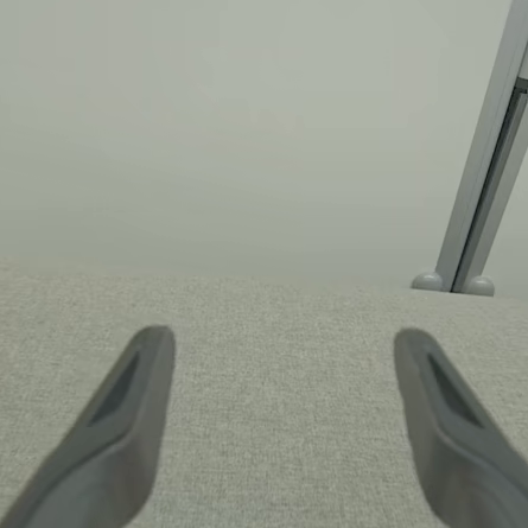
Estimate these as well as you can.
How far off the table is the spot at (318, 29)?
Its height is 14.1 cm.
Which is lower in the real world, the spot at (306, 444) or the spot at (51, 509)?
It's the spot at (306, 444).
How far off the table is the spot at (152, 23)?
It's 12.8 cm up.
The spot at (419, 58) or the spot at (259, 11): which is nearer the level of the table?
It's the spot at (419, 58).
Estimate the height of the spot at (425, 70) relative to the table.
It's 11.3 cm up.
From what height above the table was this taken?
It's 20.1 cm up.
